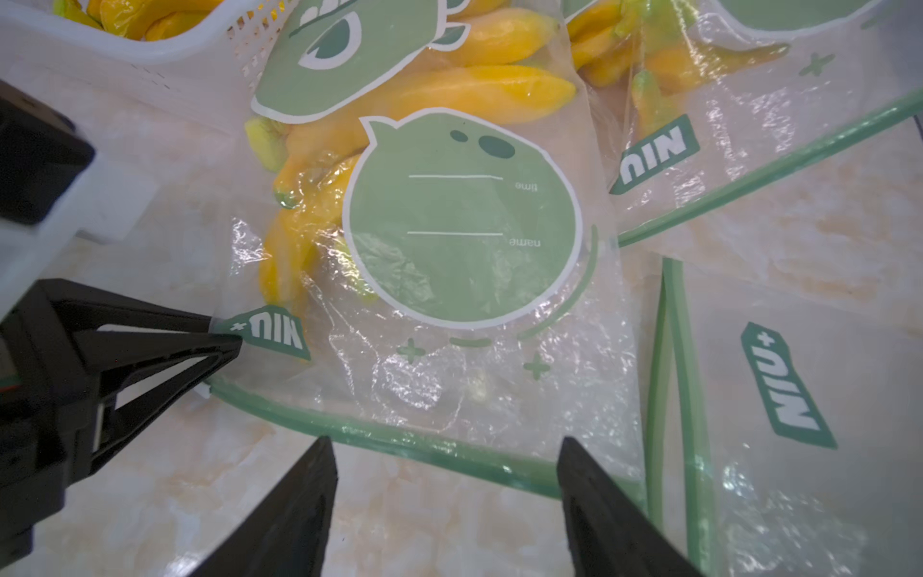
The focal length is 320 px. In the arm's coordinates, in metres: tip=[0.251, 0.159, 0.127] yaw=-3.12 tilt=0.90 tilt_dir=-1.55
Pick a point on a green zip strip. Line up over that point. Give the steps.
Green zip strip: at (425, 450)
Where the gripper would land: (451, 449)
Gap right in the image ≈ -0.016 m
Gap up in the image ≈ -0.001 m
Image right, in the arm's axes = (cos(yaw), sin(yaw)) = (cos(-3.12), sin(-3.12)) = (-1.000, -0.022)
Image up, in the arm's axes = (-sin(yaw), cos(yaw)) = (0.022, -1.000)
Move = gap right × image right + gap up × image up = -0.016 × (-1.000, -0.022) + (-0.001) × (0.022, -1.000) = (0.016, 0.001) m
New position = tip + move = (0.251, 0.159) + (0.016, 0.001) = (0.267, 0.160) m
Length of the move = √(0.016² + 0.001²) = 0.016 m
Lined up before the move (within 0.02 m)? 0.016 < 0.02, so yes
